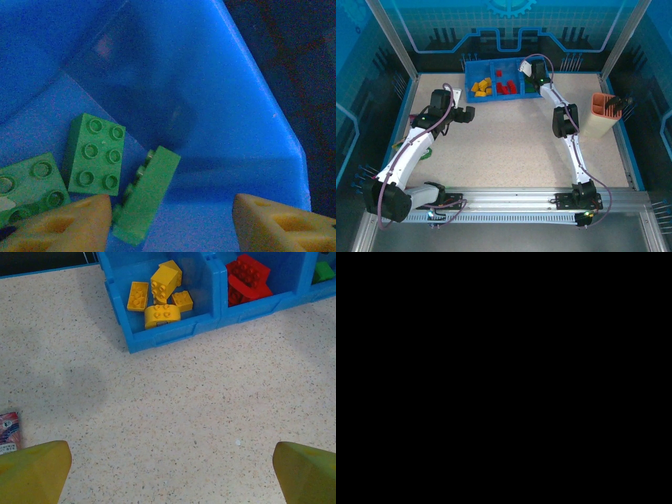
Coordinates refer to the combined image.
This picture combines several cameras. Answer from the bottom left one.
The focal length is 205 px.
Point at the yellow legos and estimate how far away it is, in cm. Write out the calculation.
Pixel: (160, 294)
Edge pixels: (160, 299), (166, 266)
Size in the image = √((166 − 160)² + (299 − 266)²) = 34 px
Real size ≈ 5.5 cm
Distance = focal length × real size ÷ size in the image = 205 × 5.5 ÷ 34 = 33.2 cm
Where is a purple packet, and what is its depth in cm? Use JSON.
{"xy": [7, 433], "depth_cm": 28.2}
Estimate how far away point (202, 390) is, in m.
0.333
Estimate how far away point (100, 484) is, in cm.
27.9
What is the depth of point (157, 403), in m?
0.324
